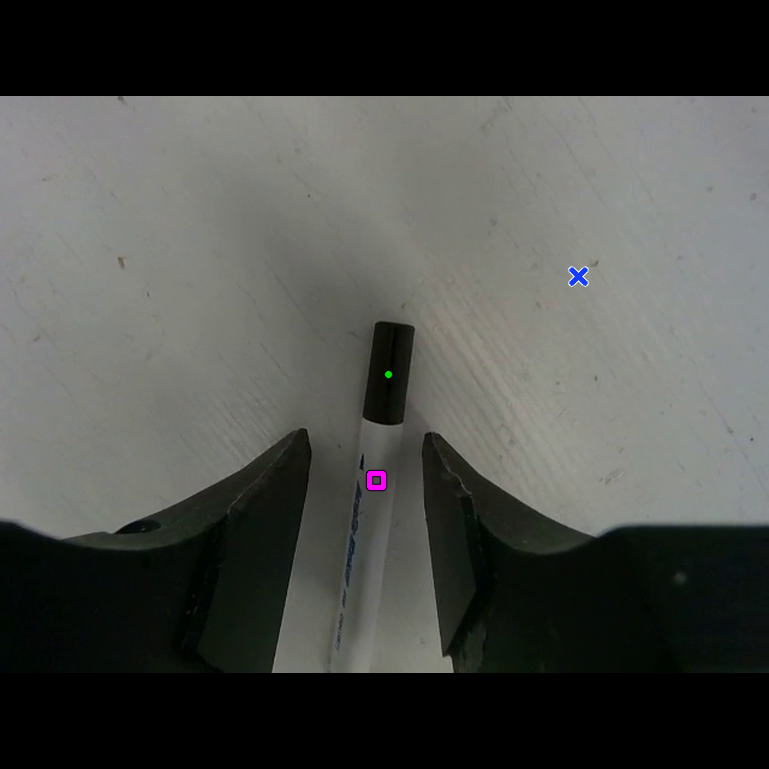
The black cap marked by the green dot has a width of 0.012 meters.
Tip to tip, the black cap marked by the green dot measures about 0.030 meters.
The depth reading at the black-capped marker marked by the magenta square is 0.144 meters.
